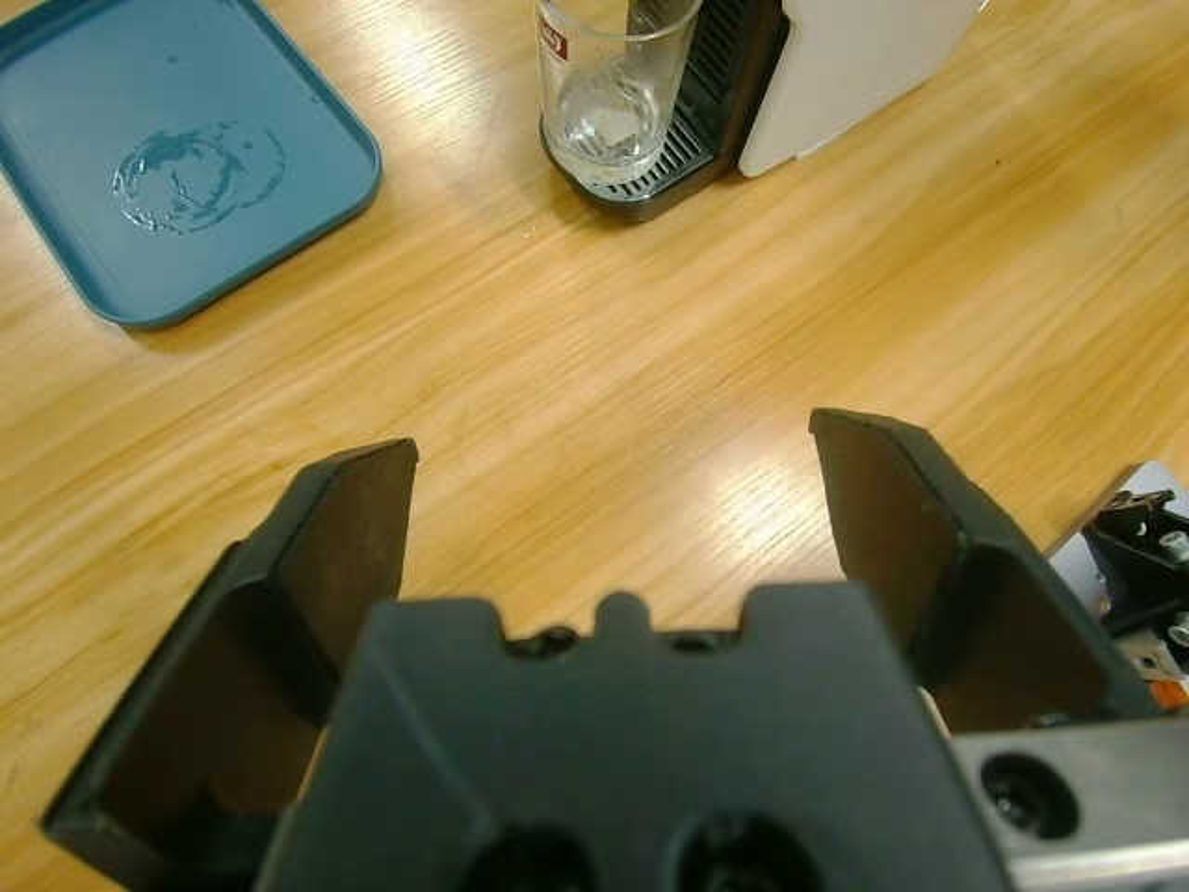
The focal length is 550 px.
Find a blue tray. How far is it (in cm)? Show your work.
Position in the image: (179, 149)
Opposite edges: (29, 210), (296, 49)
Size in the image = √((296 - 29)² + (210 - 49)²) = 312 px
Real size ≈ 17.1 cm
Depth = focal length × real size / size in the image = 550 × 17.1 / 312 = 30.1 cm
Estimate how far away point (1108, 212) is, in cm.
36.0
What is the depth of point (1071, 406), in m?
0.32
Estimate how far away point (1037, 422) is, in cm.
32.0
